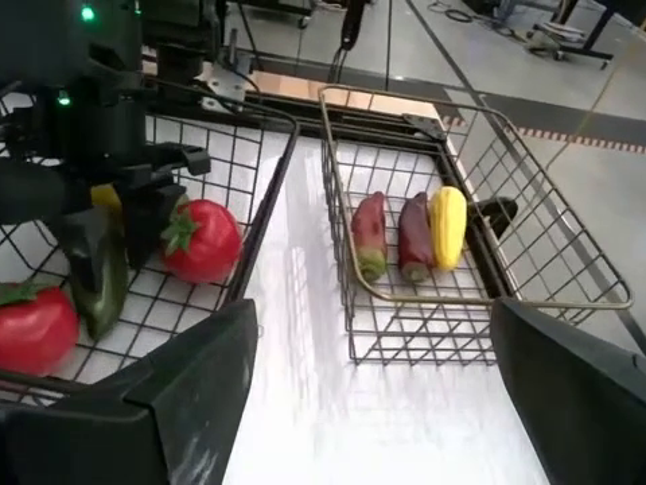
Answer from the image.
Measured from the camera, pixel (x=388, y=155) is 25.0 inches away.
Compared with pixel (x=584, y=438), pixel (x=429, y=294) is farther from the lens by 14.9 inches.
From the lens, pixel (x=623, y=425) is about 2.6 inches away.
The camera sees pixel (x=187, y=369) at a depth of 2.8 inches.
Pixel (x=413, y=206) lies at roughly 19.7 inches from the camera.
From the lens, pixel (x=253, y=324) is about 4.4 inches away.
